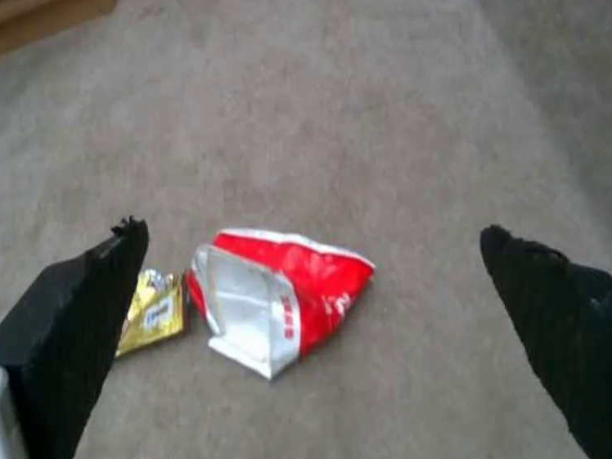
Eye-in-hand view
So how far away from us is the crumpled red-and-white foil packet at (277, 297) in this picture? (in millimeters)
It's 311 millimeters away.
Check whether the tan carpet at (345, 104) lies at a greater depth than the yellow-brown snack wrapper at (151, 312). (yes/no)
Yes
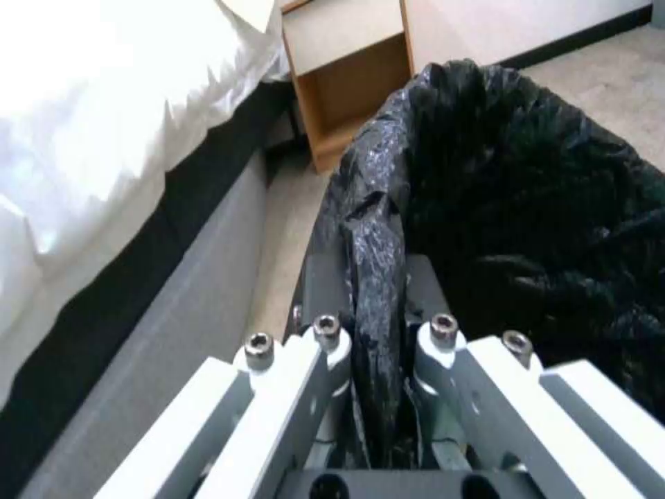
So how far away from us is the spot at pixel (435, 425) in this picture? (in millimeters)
It's 98 millimeters away.
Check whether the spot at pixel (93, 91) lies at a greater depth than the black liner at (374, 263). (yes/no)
Yes
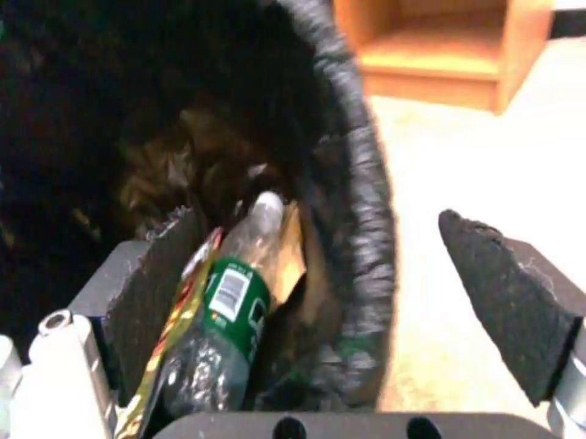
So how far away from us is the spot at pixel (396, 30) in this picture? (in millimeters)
It's 879 millimeters away.
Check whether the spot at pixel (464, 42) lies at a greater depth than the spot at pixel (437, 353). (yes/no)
Yes
